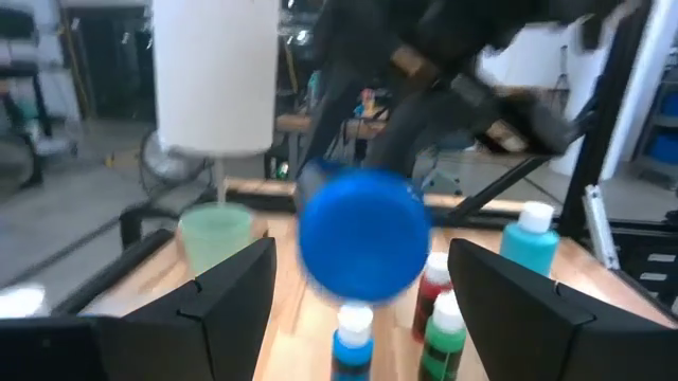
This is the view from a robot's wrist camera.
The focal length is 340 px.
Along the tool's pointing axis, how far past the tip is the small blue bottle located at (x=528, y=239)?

203 mm.

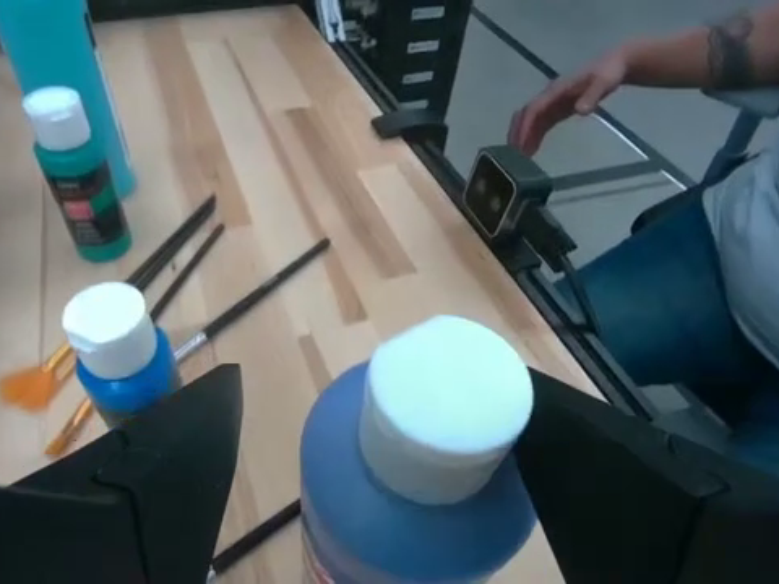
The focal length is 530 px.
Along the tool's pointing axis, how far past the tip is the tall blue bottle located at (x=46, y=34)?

209 mm.

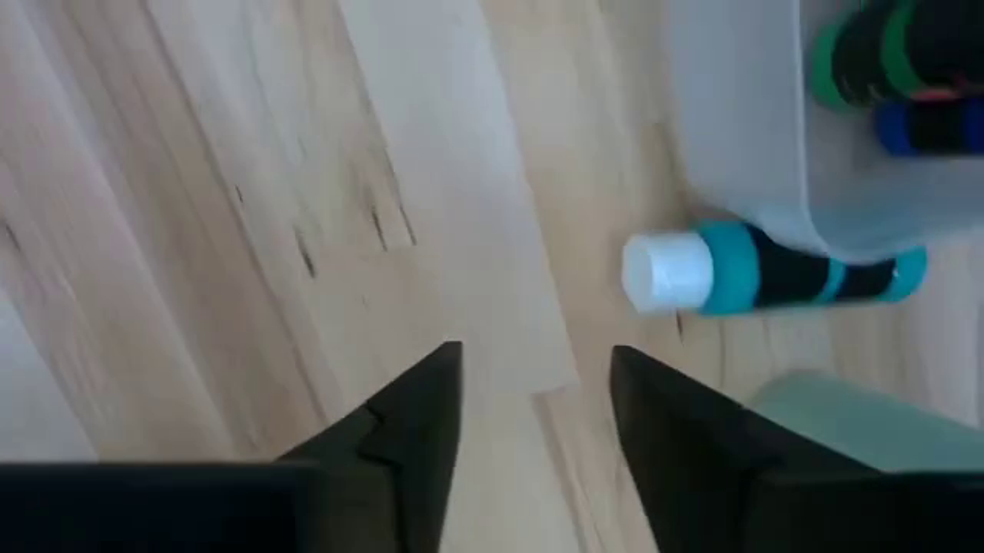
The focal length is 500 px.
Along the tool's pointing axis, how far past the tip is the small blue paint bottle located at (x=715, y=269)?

62 mm.

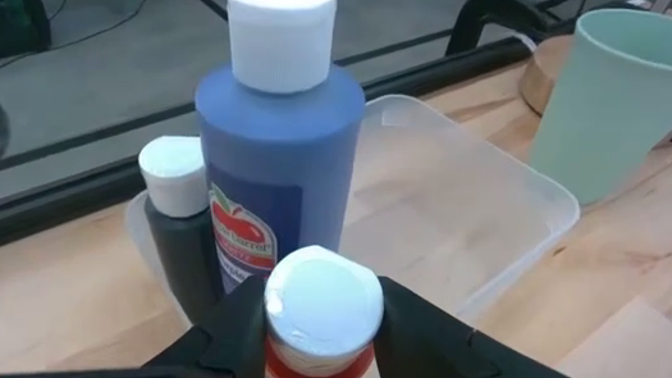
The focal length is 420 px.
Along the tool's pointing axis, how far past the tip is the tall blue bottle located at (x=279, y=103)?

13 mm.

